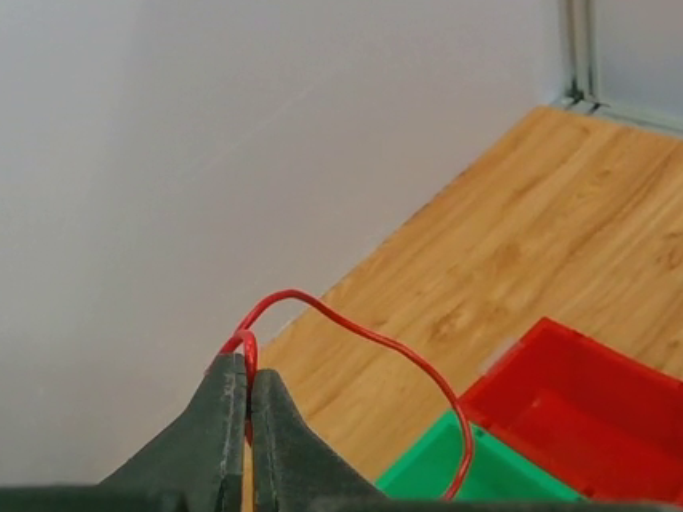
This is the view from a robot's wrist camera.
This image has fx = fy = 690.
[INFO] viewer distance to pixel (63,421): 64.2cm.
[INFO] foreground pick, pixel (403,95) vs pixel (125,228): Pixel (125,228).
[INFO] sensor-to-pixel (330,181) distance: 76.8cm.
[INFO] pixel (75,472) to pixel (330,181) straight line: 41.1cm.
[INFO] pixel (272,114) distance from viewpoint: 68.3cm.
